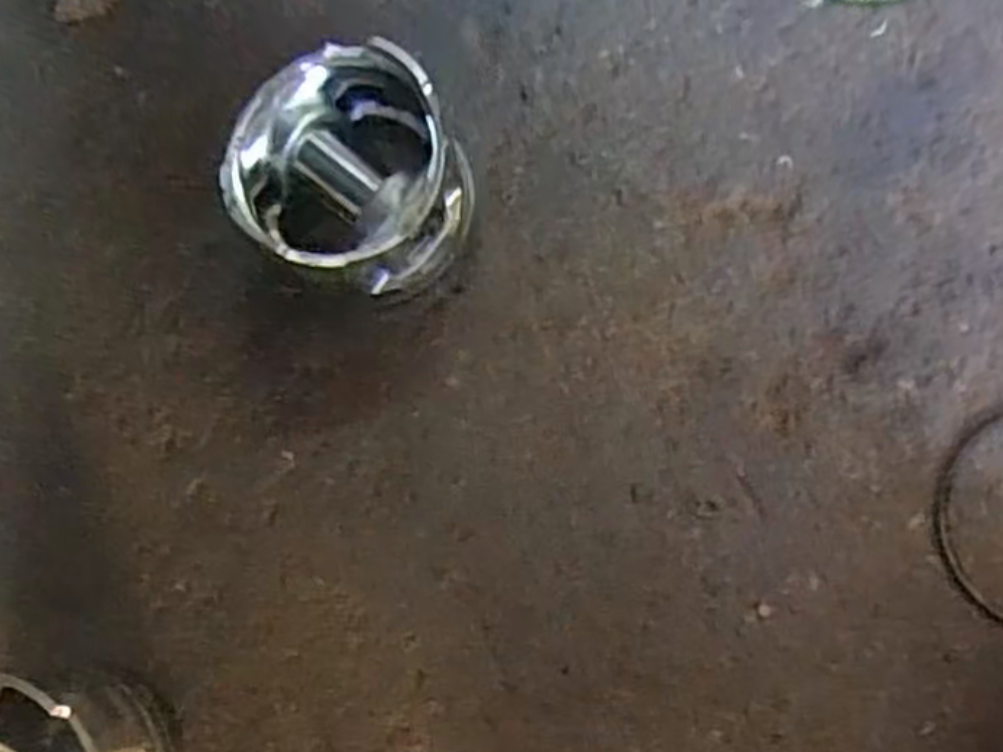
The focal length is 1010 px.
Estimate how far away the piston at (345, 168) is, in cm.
45.2
